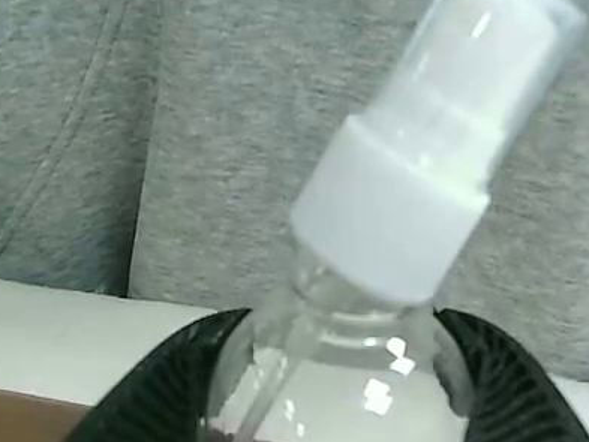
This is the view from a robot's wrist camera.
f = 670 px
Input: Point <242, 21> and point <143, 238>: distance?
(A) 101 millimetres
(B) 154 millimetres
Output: (A) 101 millimetres
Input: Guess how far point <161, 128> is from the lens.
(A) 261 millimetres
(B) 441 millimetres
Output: (A) 261 millimetres
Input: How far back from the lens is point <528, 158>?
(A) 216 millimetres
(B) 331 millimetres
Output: (A) 216 millimetres
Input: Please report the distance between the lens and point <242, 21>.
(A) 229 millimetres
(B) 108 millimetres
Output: (A) 229 millimetres
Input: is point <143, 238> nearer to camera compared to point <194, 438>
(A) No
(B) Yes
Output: (A) No
